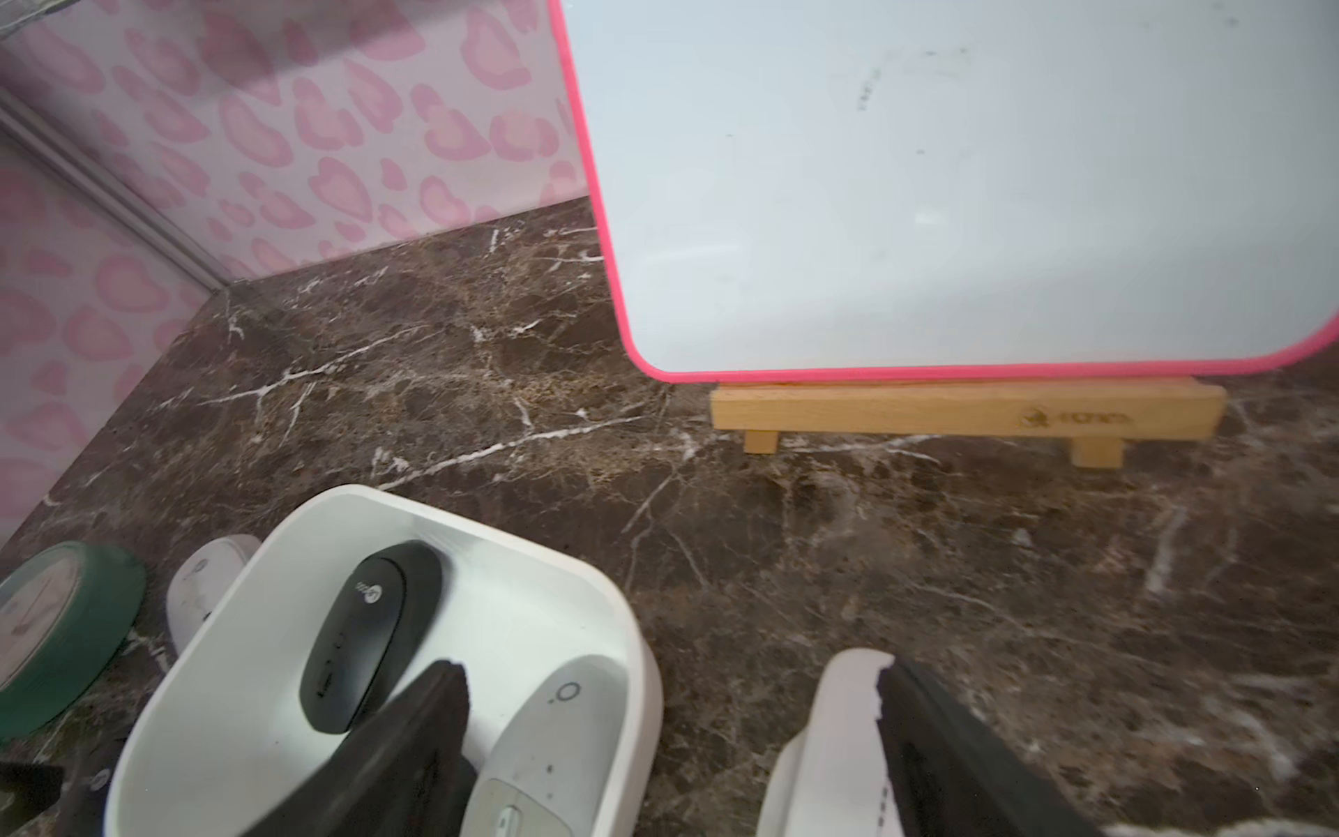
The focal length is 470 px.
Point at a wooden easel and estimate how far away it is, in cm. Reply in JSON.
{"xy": [1090, 411], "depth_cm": 18.3}
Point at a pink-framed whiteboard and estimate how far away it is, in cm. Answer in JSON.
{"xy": [969, 187], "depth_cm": 17.7}
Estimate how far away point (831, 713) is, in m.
0.182
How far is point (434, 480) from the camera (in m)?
0.347
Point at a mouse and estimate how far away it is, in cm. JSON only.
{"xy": [379, 620], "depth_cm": 26.1}
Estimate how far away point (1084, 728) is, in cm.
17.9
